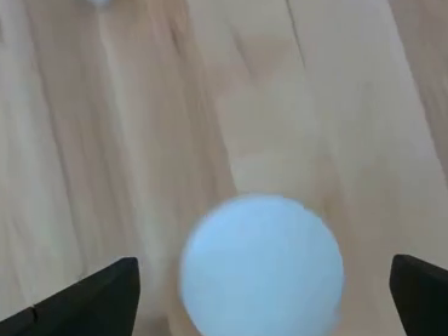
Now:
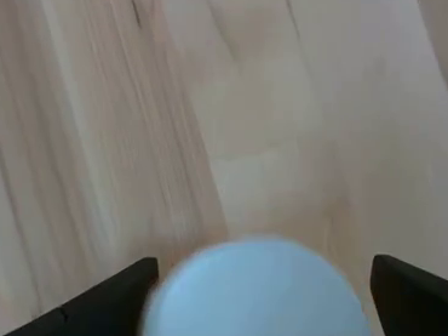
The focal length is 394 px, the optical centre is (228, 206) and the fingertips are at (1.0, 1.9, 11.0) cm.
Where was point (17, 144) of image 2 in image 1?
[74, 142]
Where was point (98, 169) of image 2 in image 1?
[138, 160]
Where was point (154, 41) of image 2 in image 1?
[187, 61]
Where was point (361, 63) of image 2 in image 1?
[353, 85]
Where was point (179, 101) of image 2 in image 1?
[206, 108]
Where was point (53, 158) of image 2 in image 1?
[103, 152]
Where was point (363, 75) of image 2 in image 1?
[355, 95]
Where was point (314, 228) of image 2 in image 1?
[316, 212]
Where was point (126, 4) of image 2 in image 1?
[166, 30]
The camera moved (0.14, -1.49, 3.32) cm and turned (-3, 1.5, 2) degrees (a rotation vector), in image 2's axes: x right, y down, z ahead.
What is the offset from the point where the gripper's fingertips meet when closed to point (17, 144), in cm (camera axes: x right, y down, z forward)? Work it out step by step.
In image 1: (74, 142)
Lens distortion: small
Corrected for the turn = (74, 142) rotated by (3, -1.5, -2) degrees = (58, 126)
Shift in x = 58 - 17 = 41 px
Pixels from centre = 58 - 228 = -170 px
Depth = (focal length × move right - pixels from centre × move ahead) / shift = (394 × 0.14 - (-170) × 3.32) / 41 = (55.16 - (-564.4)) / 41 = 619.56 / 41 = 15.1 cm
Right of the camera = (x - centre x) × depth / focal length = (17 - 228) × 15.1 / 394 = -8.1 cm
Down from the camera = (y - centre y) × depth / focal length = (144 - 206) × 15.1 / 394 = -2.4 cm
Offset = (right, down, depth) - fingertips = (-8.1, -2.4, 15.1) - (1.0, 1.9, 11.0) = (-9.1, -4.3, 4.1) cm
If I closed now, would that point be between the fingertips? no
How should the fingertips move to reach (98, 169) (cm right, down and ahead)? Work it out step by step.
In image 1: (138, 160)
Lens distortion: small
Corrected for the turn = (138, 160) rotated by (3, -1.5, -2) degrees = (124, 142)
Shift in y = 142 - 169 = -27 px
Pixels from centre = 142 - 206 = -64 px
Depth = (focal length × move down - pixels from centre × move ahead) / shift = (394 × (-1.49) - (-64) × 3.32) / (-27) = (-587.06 - (-212.48)) / (-27) = -374.58 / (-27) = 13.9 cm
Right of the camera = (x - centre x) × depth / focal length = (98 - 228) × 13.9 / 394 = -4.6 cm
Down from the camera = (y - centre y) × depth / focal length = (169 - 206) × 13.9 / 394 = -1.3 cm
Offset = (right, down, depth) - fingertips = (-4.6, -1.3, 13.9) - (1.0, 1.9, 11.0) = (-5.6, -3.2, 2.9) cm
If I closed now, would that point be between the fingertips? no
